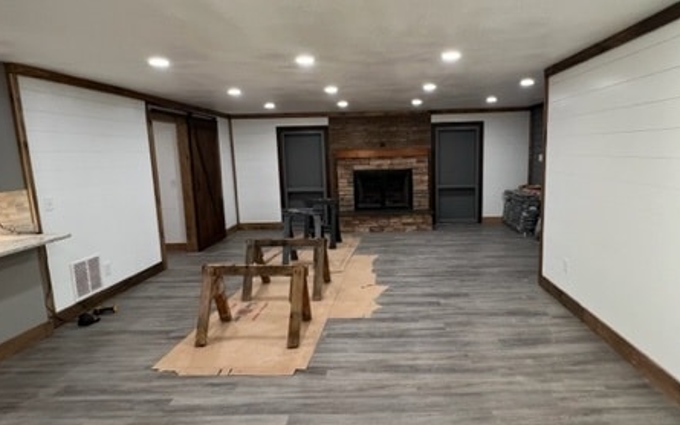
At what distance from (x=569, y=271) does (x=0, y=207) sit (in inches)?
194

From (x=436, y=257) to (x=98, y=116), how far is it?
4281mm

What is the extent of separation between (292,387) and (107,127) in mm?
3617

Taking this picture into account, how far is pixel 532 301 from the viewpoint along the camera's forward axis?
3606 millimetres

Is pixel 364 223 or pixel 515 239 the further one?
pixel 364 223

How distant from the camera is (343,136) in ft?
24.7

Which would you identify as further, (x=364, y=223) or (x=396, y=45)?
(x=364, y=223)

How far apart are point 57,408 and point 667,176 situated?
3901mm

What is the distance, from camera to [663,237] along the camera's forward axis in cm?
215

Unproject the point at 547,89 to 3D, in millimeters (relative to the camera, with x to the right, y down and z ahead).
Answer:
(2163, -1270, 3783)

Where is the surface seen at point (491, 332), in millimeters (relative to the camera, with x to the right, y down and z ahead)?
(1252, 976, 3066)

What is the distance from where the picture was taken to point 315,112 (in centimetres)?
736

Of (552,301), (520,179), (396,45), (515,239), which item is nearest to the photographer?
(396,45)

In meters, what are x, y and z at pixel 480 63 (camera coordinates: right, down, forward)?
(1.31, -1.37, 3.43)

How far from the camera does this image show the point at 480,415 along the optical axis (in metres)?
2.13

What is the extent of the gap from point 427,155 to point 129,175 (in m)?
4.88

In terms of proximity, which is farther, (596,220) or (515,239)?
(515,239)

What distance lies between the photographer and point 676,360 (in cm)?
208

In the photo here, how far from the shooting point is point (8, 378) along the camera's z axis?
9.81 ft

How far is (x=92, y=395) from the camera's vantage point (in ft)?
8.77

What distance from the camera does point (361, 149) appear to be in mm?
7485

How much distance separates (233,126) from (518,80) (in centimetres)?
532

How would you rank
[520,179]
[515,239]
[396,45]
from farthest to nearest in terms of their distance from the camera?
1. [520,179]
2. [515,239]
3. [396,45]
